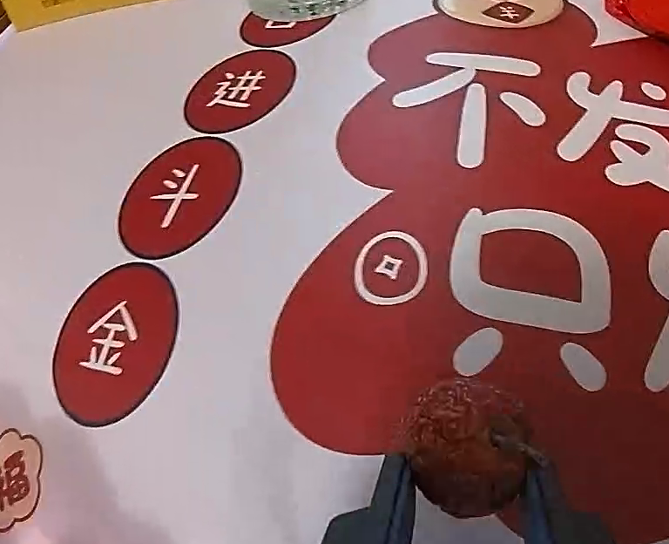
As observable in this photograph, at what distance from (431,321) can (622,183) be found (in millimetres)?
103

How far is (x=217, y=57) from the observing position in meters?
0.278

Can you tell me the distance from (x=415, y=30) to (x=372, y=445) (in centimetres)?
21.6

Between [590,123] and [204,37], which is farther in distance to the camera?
[204,37]

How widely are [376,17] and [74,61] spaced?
0.201 metres

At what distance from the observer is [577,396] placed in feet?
0.504

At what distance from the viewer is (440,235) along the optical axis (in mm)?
193

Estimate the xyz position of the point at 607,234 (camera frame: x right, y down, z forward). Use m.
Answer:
(0.102, -0.016, 0.184)

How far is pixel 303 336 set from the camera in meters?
0.180

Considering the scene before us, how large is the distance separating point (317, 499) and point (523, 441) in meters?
0.071

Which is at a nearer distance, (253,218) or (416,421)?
(416,421)

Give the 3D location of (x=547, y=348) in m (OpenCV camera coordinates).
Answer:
(0.069, 0.024, 0.164)

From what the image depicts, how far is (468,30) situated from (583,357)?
190mm

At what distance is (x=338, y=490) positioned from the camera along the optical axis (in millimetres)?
151

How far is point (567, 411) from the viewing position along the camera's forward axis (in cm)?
15.2

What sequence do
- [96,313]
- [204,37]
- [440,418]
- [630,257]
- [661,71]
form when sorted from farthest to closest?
1. [204,37]
2. [661,71]
3. [96,313]
4. [630,257]
5. [440,418]

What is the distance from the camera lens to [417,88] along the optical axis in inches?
9.44

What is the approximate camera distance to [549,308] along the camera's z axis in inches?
6.75

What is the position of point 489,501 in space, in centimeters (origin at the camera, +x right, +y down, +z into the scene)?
(3.2, 4.9, 10.3)

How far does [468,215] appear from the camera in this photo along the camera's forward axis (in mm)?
196

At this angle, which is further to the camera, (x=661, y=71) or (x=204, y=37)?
(x=204, y=37)

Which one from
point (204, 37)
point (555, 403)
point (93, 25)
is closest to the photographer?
point (555, 403)
